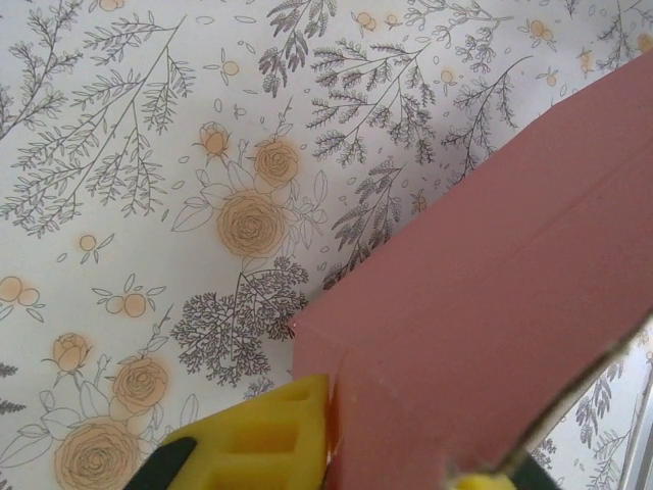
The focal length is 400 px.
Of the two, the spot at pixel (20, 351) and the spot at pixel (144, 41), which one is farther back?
spot at pixel (144, 41)
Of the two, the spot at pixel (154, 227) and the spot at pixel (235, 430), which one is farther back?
spot at pixel (154, 227)
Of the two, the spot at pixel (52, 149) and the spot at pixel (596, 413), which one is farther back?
spot at pixel (596, 413)
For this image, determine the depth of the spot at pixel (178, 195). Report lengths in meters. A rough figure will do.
0.23
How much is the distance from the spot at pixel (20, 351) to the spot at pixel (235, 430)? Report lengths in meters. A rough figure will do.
0.20
